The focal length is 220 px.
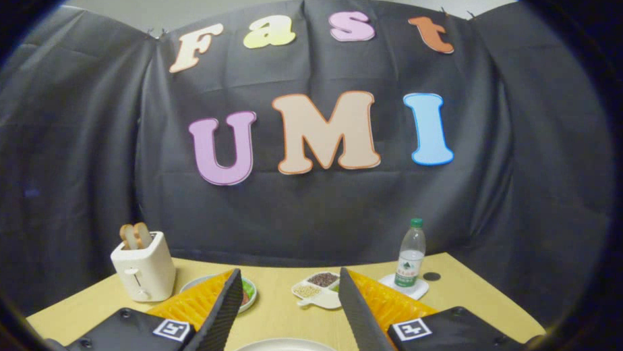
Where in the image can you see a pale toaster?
(143,268)

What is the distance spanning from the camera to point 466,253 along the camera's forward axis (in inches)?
26.43

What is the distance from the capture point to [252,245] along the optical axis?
2.514ft

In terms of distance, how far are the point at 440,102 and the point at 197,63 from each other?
108.3 centimetres

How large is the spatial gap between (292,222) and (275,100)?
515 mm

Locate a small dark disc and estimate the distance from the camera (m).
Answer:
(431, 275), 0.512 m

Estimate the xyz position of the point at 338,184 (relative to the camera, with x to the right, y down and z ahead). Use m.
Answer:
(0.094, 0.035, 0.751)

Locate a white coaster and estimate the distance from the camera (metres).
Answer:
(405,287), 0.443 metres

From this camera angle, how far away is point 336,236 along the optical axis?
2.444 feet

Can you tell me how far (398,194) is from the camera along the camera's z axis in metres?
0.737

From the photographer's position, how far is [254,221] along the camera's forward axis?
76.8 centimetres

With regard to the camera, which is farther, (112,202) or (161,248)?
(112,202)

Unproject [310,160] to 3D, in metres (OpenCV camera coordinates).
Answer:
(-0.003, -0.058, 0.762)

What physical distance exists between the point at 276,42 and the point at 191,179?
0.761m

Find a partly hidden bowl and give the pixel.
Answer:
(248, 291)

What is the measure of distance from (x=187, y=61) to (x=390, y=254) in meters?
1.339

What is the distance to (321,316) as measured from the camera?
1.288 feet

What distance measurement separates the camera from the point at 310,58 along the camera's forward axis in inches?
30.59

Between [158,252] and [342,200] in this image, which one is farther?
[342,200]

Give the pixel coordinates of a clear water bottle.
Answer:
[411,254]

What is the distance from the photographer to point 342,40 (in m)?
0.772

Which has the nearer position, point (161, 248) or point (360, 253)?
point (161, 248)

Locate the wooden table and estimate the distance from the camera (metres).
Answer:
[278,319], 0.380 metres
